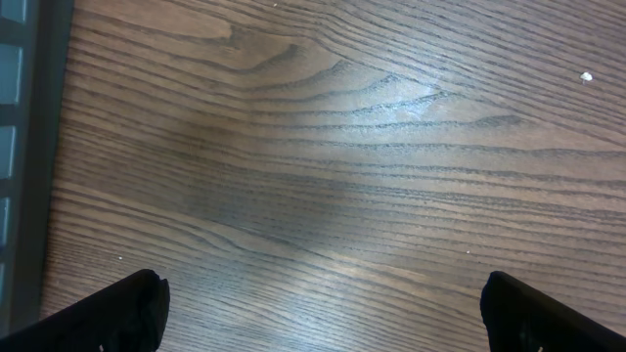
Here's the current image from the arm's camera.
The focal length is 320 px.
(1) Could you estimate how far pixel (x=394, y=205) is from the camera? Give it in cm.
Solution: 20.9
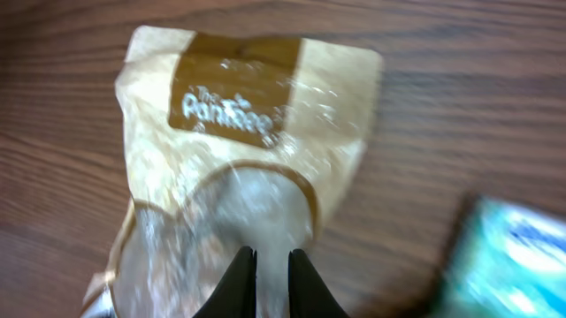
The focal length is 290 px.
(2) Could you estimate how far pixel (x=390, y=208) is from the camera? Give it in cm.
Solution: 16.6
